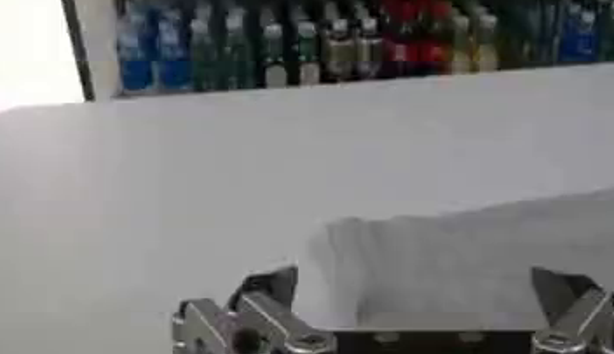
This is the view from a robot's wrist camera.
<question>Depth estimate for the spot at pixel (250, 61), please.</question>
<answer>125.3 centimeters</answer>
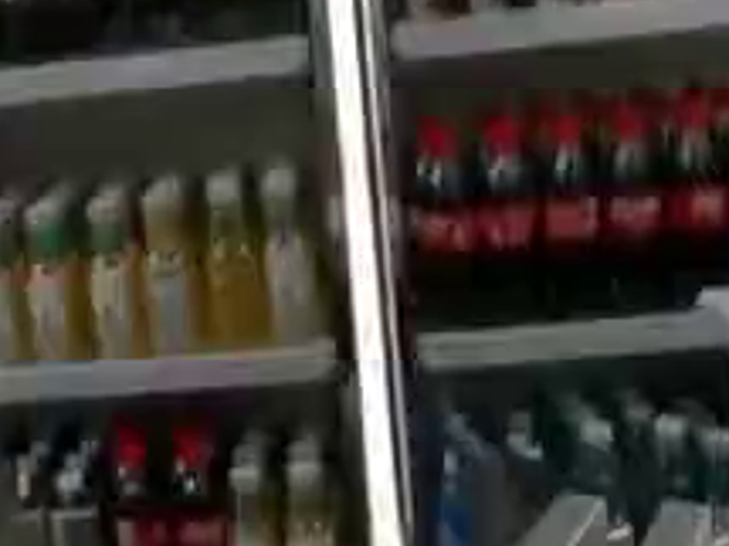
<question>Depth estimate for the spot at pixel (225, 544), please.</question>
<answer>135.7 centimeters</answer>
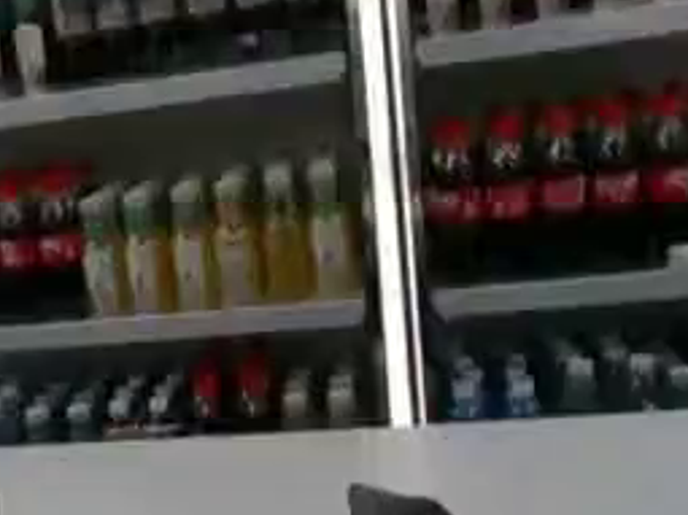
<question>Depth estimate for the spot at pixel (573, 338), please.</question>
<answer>151.4 centimeters</answer>
